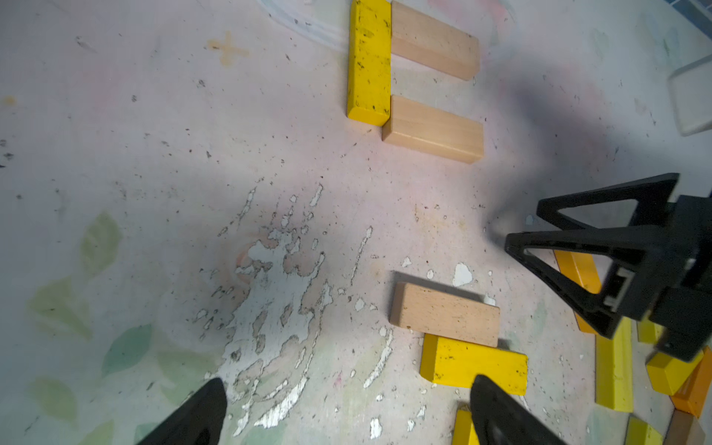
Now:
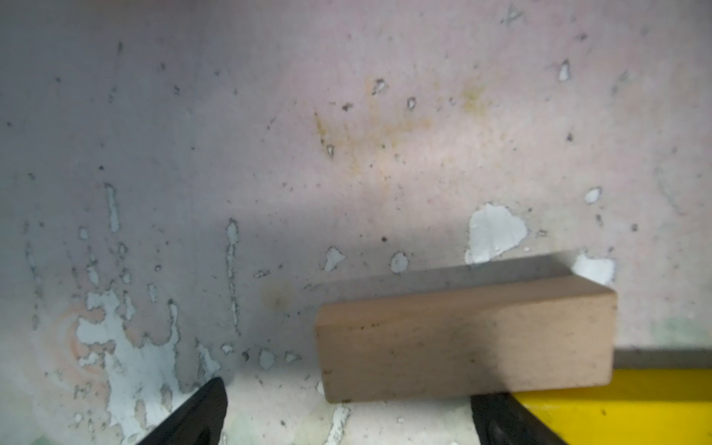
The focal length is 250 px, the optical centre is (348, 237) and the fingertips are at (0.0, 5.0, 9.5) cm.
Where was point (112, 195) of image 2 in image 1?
[320, 189]
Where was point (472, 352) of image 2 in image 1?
[458, 316]
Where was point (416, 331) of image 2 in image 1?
[442, 299]
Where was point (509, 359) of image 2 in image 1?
[469, 324]
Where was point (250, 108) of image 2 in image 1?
[394, 190]
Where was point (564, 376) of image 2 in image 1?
[485, 338]
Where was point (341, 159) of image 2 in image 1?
[420, 224]
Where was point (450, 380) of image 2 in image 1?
[449, 328]
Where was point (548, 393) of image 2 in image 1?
[480, 347]
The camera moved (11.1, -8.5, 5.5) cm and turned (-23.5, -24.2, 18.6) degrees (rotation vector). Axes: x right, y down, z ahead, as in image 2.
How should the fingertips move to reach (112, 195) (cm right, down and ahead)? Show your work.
Same point in image 1: (320, 189)
Lens distortion: small
With the camera's turn undone = (320, 189) rotated by (23.5, 24.2, -18.6) degrees = (396, 58)
Disparity in x = 396 - 112 = 284 px
Pixels from centre = 396 - 348 = 48 px
Depth = (focal length * move right - pixels from centre * move ahead) / disparity = (250 * 11.1 - 48 * 5.5) / 284 = (2775 - 264) / 284 = 2511 / 284 = 8.8 cm
Right of the camera = (x - centre x) * depth / focal length = (112 - 348) * 8.8 / 250 = -8.3 cm
Down from the camera = (y - centre y) * depth / focal length = (195 - 237) * 8.8 / 250 = -1.5 cm
From the fingertips = (right, down, depth) - fingertips = (-8.3, -1.5, 8.8) - (0.0, 5.0, 9.5) = (-8.3, -6.5, -0.7) cm
Between the fingers? no
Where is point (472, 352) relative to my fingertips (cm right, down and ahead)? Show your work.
Same point in image 1: (458, 316)
Lens distortion: small
With the camera's turn undone = (458, 316) rotated by (23.5, 24.2, -18.6) degrees = (631, 146)
Disparity in y = 146 - 352 = -206 px
Pixels from centre = 146 - 237 = -91 px
Depth = (focal length * move down - pixels from centre * move ahead) / disparity = (250 * (-8.5) - (-91) * 5.5) / (-206) = (-2125 - (-500.5)) / (-206) = -1624.5 / (-206) = 7.9 cm
Right of the camera ~ 3.9 cm
Down from the camera ~ 3.4 cm
From the fingertips = (right, down, depth) - fingertips = (3.9, 3.4, 7.9) - (0.0, 5.0, 9.5) = (3.9, -1.6, -1.6) cm
Between the fingers? no
